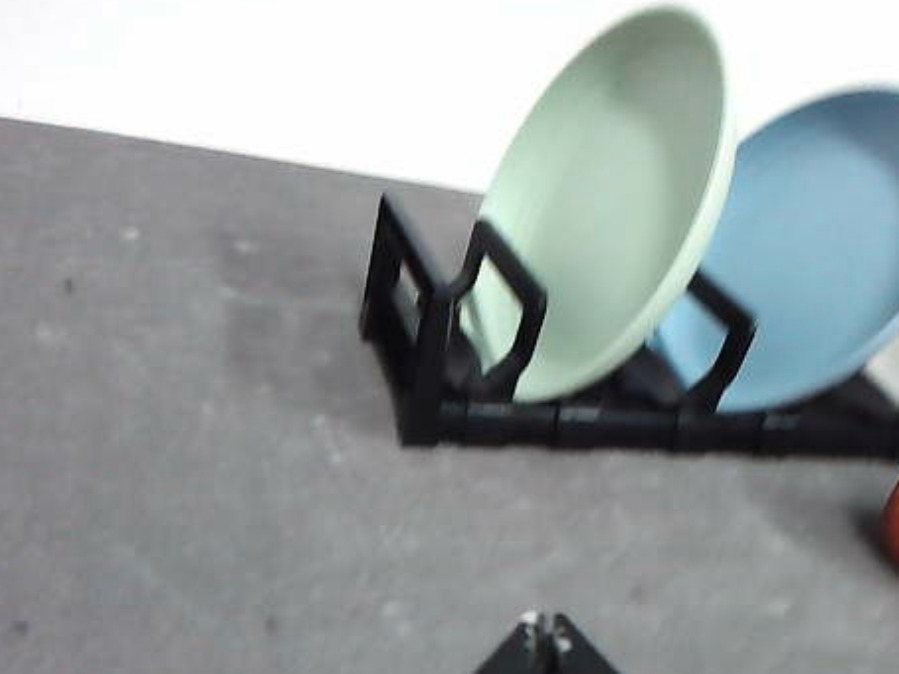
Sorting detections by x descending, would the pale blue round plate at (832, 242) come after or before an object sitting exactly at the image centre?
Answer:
before
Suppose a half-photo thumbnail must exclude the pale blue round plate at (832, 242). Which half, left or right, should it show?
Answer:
left
